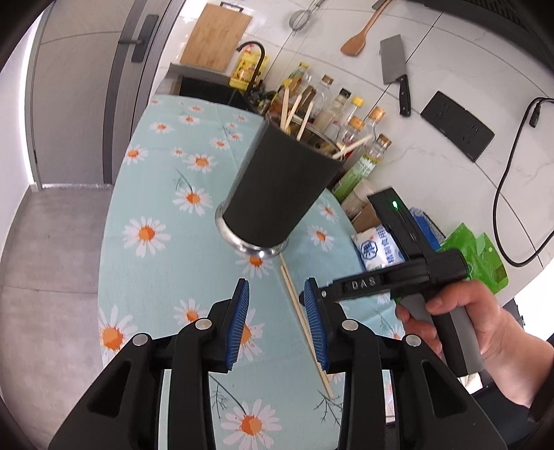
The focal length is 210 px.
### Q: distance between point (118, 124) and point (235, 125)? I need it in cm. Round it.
93cm

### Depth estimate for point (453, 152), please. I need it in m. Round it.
0.32m

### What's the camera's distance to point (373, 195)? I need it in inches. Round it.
8in

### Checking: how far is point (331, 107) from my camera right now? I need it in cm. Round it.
53cm

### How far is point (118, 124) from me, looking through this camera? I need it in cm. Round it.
87cm

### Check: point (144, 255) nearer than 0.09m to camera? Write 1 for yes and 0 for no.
0

